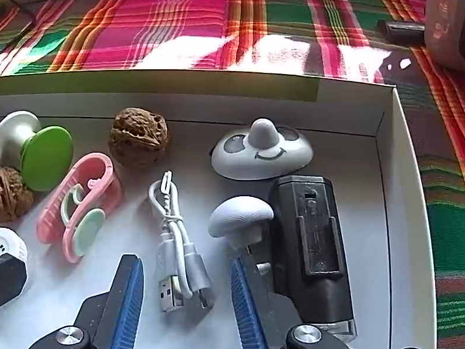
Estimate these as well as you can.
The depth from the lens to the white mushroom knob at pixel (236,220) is 5.2 inches.
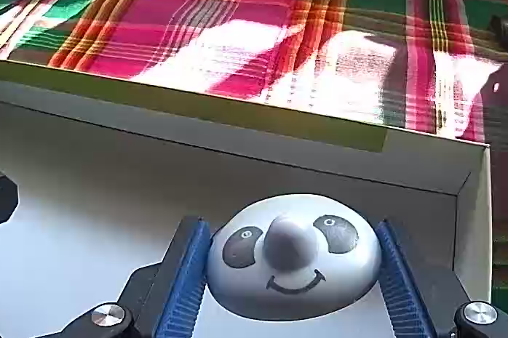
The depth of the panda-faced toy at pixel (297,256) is 3.9 inches.
